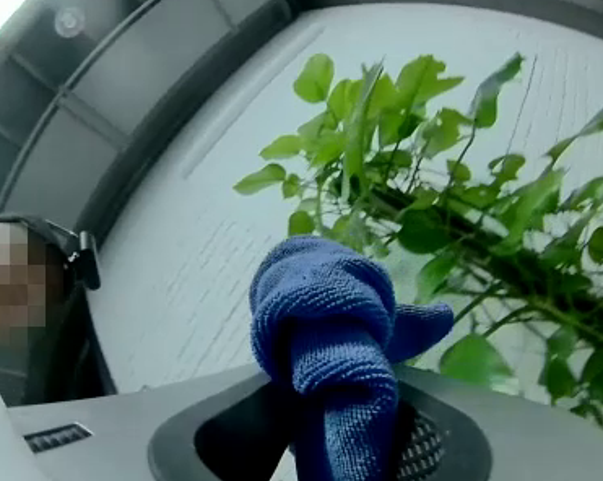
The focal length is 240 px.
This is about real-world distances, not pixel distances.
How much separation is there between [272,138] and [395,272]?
107.8 cm

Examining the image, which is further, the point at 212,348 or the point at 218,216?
the point at 218,216

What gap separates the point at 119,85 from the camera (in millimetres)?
1330

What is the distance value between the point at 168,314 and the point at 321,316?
4.741ft

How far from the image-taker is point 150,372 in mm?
1174

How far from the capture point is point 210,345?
106.7cm

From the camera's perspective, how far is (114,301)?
1556mm

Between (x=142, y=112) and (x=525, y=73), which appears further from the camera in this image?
(x=142, y=112)

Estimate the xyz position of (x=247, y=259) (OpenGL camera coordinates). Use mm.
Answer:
(-253, -88, -1150)

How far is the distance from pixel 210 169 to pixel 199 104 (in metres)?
1.059

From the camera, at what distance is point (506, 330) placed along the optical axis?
0.611 metres

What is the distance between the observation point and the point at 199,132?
6.169ft

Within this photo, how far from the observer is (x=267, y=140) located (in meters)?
1.438

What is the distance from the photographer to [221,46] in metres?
1.774

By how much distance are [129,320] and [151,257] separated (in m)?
0.440

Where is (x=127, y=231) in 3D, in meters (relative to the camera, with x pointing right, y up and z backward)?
(-1.415, 0.067, -1.799)

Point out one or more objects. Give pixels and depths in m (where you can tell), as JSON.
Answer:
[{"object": "plant", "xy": [537, 242]}, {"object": "cloth", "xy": [334, 342], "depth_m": 0.072}]

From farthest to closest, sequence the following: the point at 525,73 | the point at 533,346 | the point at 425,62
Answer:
the point at 525,73 → the point at 533,346 → the point at 425,62
